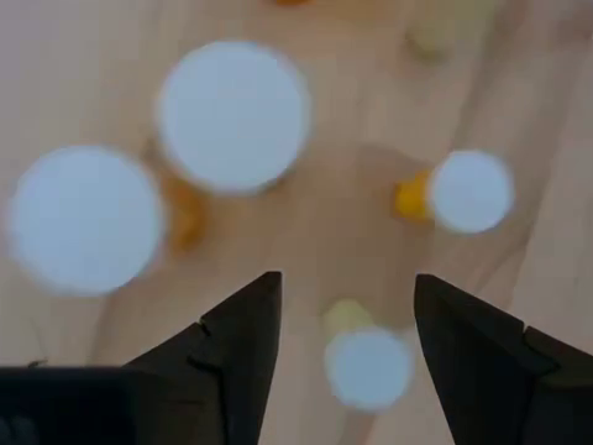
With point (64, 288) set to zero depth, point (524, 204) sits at 6.5 cm.
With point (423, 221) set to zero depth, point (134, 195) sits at -6.5 cm.
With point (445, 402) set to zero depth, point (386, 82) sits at 9.7 cm.
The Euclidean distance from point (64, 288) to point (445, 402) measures 10.8 cm.
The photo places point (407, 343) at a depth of 18.7 cm.
